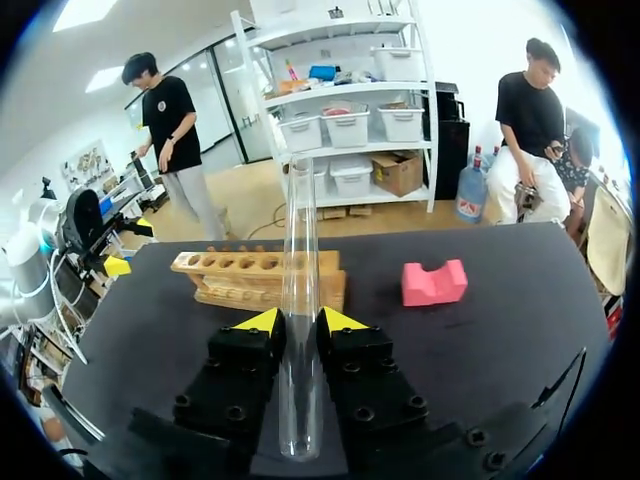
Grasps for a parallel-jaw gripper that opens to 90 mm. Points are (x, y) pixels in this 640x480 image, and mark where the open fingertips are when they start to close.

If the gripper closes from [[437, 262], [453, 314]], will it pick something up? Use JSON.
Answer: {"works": true}

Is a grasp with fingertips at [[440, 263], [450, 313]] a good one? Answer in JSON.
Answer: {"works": true}

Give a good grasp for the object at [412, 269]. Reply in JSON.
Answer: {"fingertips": [[428, 270], [435, 308]]}

